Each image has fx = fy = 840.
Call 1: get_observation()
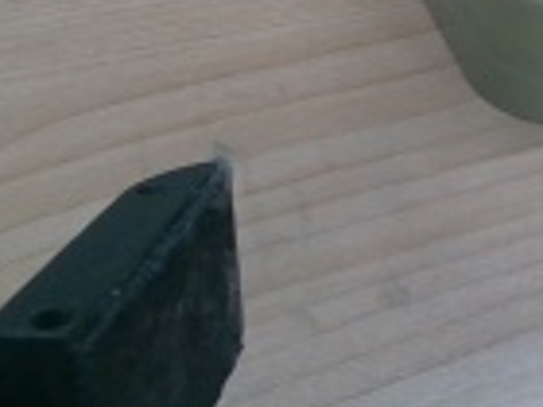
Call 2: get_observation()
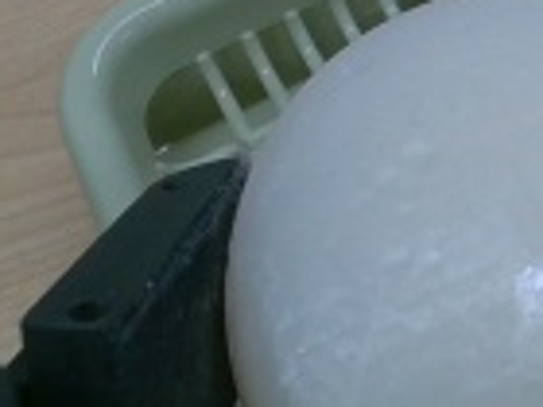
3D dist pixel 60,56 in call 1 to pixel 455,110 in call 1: 86 millimeters
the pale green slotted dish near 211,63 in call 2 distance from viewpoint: 154 millimeters
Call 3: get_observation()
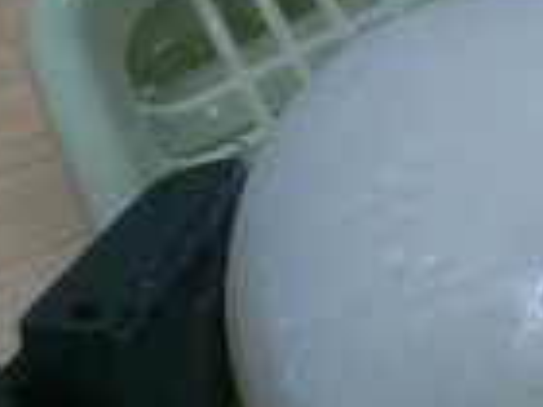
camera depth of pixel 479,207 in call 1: 160 millimeters
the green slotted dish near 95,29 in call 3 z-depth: 126 millimeters
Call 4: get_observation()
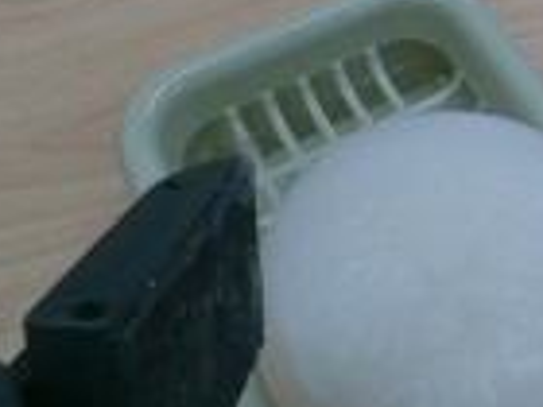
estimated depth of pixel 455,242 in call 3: 68 millimeters
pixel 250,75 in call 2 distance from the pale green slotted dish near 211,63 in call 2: 7 millimeters
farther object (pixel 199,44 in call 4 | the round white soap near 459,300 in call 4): pixel 199,44 in call 4
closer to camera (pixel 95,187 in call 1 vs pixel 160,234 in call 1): pixel 160,234 in call 1
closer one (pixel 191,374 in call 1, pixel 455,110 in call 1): pixel 191,374 in call 1
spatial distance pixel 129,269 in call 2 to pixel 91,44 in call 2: 77 millimeters
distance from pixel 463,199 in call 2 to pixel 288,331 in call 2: 19 millimeters
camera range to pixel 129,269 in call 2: 77 millimeters
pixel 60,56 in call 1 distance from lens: 193 millimeters
